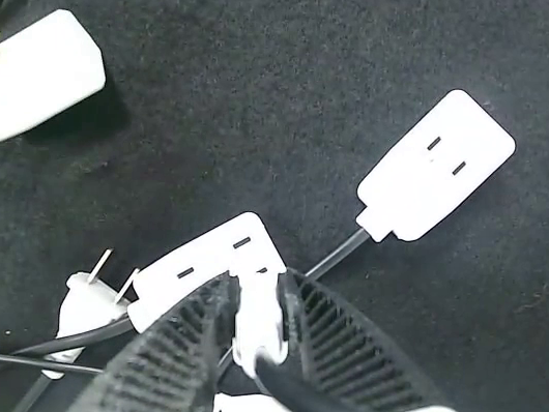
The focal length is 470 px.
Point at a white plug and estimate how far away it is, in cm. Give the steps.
Position in the image: (457, 146)
Endpoints: (368, 232), (488, 115)
Size in the image = sqrt((488 - 368)**2 + (232 - 115)**2) = 168 px
True size ~ 5.5 cm
Depth = focal length * true size / size in the image = 470 * 5.5 / 168 = 15.4 cm
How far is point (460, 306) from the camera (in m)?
0.175
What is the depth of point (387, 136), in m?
0.180
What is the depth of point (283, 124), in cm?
18.1
